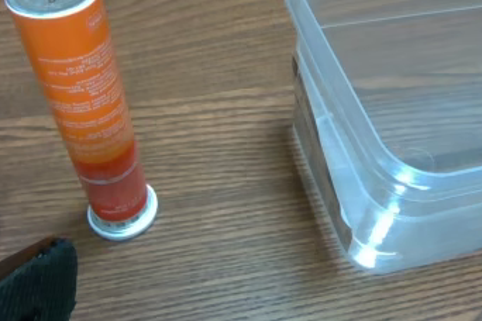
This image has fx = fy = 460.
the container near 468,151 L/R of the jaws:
right
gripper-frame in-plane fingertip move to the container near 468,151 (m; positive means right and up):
0.11, -0.08
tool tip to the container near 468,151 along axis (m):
0.17
